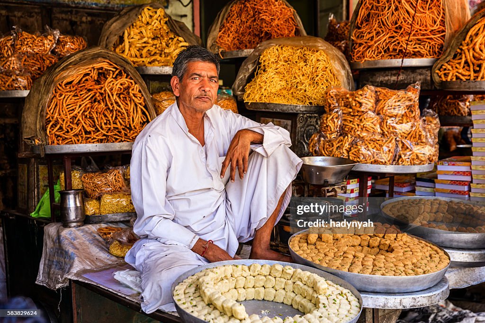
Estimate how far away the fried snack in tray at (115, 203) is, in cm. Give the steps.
Edge pixels: (99, 204), (132, 202)
Physical size ≈ 22.3 cm
Apparent size = √((132 - 99)² + (204 - 202)²) = 33 px
Focal length ≈ 450 px
Distance from the camera = focal length × physical size / apparent size = 450 × 22.3 / 33 = 304.1 cm
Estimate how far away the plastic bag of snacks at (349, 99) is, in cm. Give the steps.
Edge pixels: (324, 99), (376, 99)
Physical size ≈ 35.8 cm
Apparent size = 376 - 324 = 52 px
Distance from the camera = focal length × physical size / apparent size = 450 × 35.8 / 52 = 309.8 cm
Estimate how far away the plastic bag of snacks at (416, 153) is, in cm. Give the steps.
Edge pixels: (396, 151), (437, 155)
Physical size ≈ 28.0 cm
Apparent size = √((437 - 396)² + (155 - 151)²) = 41 px
Distance from the camera = focal length × physical size / apparent size = 450 × 28.0 / 41 = 307.3 cm
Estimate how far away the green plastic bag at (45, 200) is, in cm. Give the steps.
Edge pixels: (58, 180), (35, 217)
Physical size ≈ 32.2 cm
Apparent size = √((58 - 35)² + (217 - 180)²) = 44 px
Distance from the camera = focal length × physical size / apparent size = 450 × 32.2 / 44 = 329.3 cm
